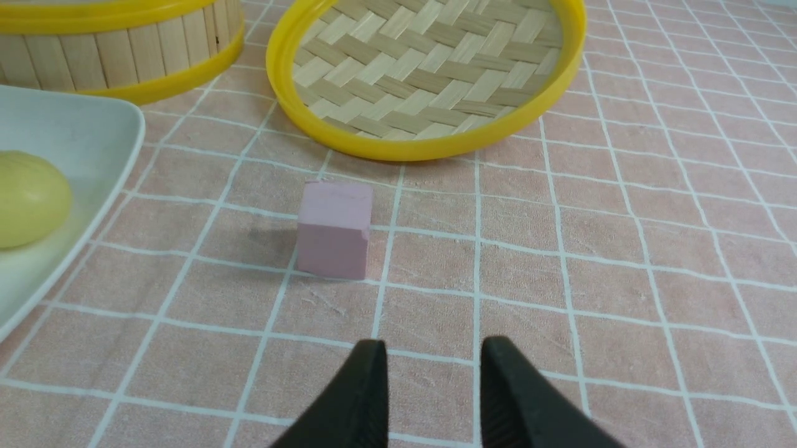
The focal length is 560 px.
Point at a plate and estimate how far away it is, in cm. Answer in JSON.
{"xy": [78, 129], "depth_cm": 33.3}
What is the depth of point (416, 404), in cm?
23.9
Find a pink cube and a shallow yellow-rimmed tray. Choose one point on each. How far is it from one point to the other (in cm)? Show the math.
Pink cube: pixel (336, 203), depth ~ 27.7 cm
Shallow yellow-rimmed tray: pixel (411, 78), depth ~ 41.6 cm
Difference across the image ~ 10.6 cm
Depth difference = 41.6 - 27.7 = 13.9 cm
Total distance = sqrt(difference across the image**2 + depth difference**2) = sqrt(10.6**2 + 13.9**2) = 17.5 cm
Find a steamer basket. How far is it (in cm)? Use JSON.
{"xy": [134, 50], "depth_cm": 35.9}
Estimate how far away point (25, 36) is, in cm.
32.9
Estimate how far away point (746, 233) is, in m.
0.35
